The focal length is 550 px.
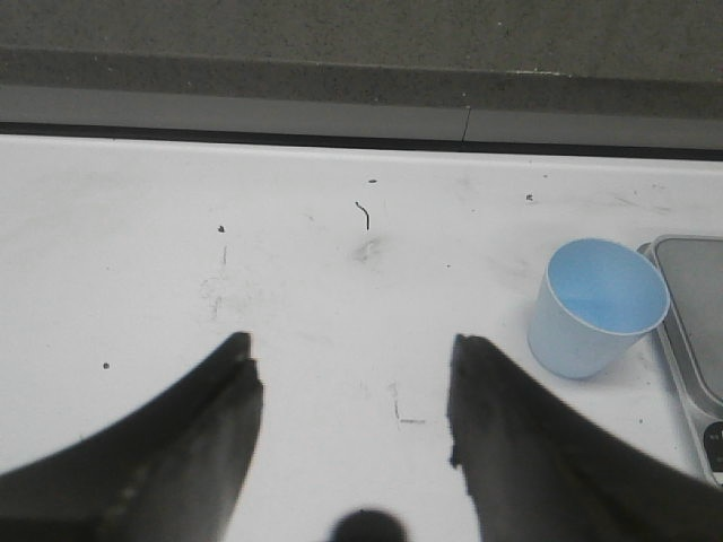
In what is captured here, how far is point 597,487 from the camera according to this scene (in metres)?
0.07

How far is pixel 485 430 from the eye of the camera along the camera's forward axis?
0.10 metres

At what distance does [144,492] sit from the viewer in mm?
67

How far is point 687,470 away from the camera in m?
0.36

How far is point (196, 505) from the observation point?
3.25 inches

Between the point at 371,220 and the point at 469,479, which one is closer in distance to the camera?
the point at 469,479

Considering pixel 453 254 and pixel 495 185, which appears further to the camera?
pixel 495 185

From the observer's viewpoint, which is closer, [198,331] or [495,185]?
[198,331]

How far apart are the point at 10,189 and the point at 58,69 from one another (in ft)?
0.38

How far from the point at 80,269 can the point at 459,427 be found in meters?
0.42

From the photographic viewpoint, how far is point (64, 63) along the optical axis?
0.48m

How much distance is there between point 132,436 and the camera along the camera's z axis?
76 millimetres

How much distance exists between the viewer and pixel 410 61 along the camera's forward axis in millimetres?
483

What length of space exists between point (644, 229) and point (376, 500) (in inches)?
13.13

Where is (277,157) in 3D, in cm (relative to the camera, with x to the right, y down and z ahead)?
(-8.3, -8.6, 53.9)

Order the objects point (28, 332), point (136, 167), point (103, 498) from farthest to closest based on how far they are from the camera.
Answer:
point (136, 167) → point (28, 332) → point (103, 498)

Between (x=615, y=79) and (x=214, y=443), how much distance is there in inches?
19.35

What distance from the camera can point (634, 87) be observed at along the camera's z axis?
1.598 feet

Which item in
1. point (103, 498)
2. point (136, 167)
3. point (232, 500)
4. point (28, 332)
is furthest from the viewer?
point (136, 167)

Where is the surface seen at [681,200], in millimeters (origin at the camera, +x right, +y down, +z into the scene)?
(298, -42, 521)

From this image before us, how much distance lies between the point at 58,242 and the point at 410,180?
1.021 feet

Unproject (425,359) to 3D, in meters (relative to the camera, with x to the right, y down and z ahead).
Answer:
(0.046, 0.084, 0.408)

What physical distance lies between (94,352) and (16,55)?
273mm
